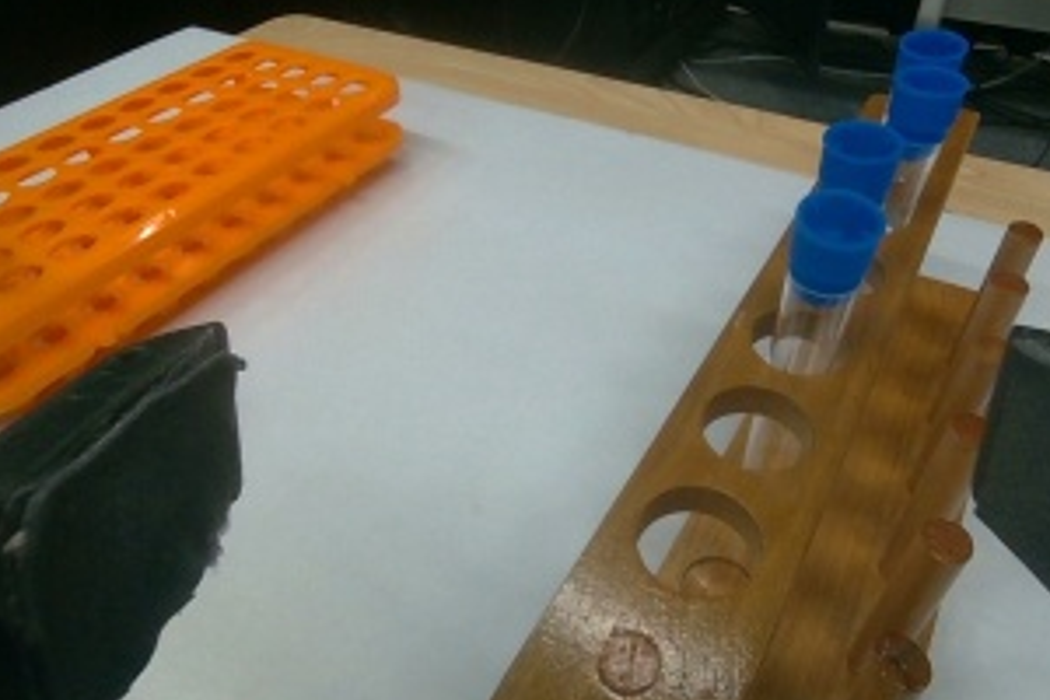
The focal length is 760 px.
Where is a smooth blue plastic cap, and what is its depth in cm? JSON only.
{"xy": [929, 92], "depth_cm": 18.1}
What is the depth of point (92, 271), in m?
0.28
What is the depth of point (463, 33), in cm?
162.7
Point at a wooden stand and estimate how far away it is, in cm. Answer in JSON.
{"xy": [743, 610], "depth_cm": 12.7}
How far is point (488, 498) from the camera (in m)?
0.25
